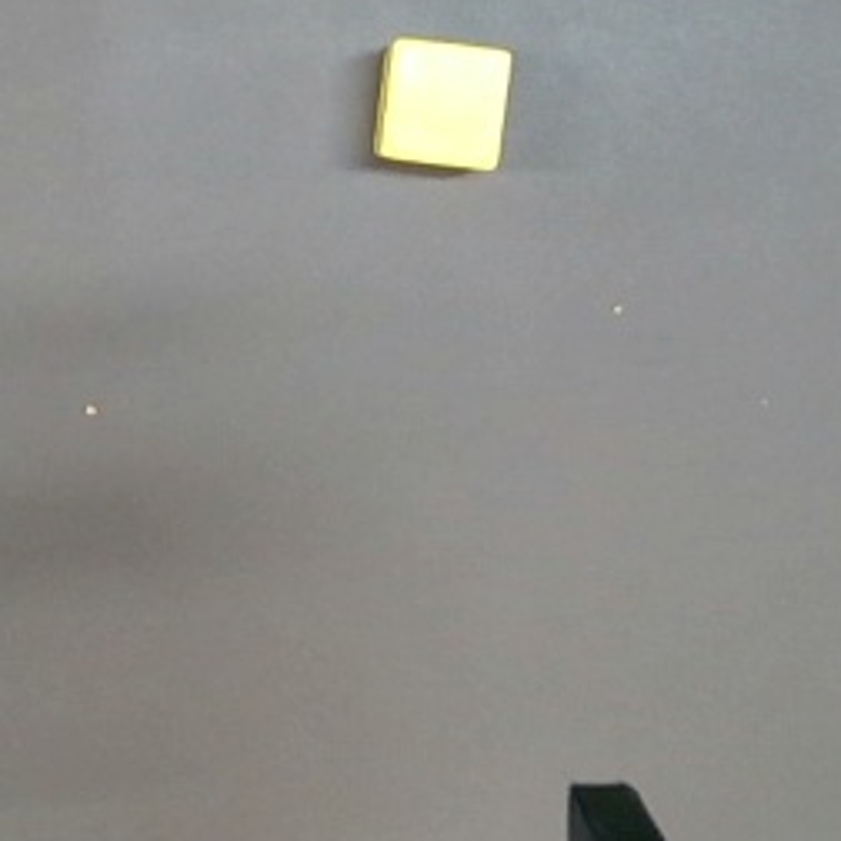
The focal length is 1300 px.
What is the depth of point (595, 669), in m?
0.616
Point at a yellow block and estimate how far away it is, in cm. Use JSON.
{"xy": [442, 88], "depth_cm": 54.3}
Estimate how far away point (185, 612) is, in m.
0.615
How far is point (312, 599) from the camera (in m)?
0.613
